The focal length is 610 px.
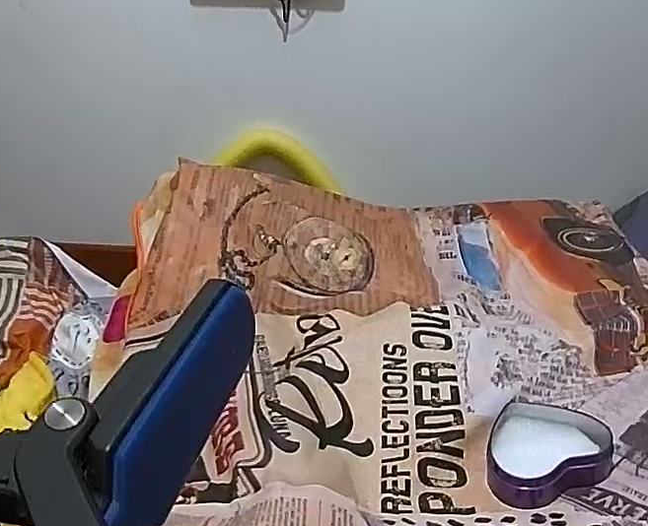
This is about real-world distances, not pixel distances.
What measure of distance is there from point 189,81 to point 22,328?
2.862ft

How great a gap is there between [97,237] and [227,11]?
2.538 feet

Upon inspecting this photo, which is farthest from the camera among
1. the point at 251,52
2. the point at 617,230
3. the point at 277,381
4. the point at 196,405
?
the point at 251,52

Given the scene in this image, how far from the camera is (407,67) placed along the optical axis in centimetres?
155.7

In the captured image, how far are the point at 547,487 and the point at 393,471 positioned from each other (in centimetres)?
12.0

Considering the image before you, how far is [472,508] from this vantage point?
43.2 centimetres

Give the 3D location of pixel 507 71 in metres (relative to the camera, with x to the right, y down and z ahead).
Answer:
(0.503, -0.531, 1.563)

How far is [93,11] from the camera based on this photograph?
1.478m

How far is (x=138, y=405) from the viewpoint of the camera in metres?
0.091

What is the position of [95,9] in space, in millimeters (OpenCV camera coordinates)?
(-663, -626, 1475)

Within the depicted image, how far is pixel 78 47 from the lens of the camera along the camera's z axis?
1519 millimetres

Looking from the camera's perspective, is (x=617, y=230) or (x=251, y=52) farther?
(x=251, y=52)

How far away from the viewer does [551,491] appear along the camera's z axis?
0.423 meters

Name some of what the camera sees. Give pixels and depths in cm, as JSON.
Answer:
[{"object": "heart-shaped tin", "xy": [551, 453], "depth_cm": 44.6}]

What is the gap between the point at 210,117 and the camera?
161.1cm

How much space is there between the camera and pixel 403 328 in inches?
24.79

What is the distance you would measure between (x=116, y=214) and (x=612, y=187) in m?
1.521

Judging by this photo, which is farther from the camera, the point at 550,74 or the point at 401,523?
the point at 550,74
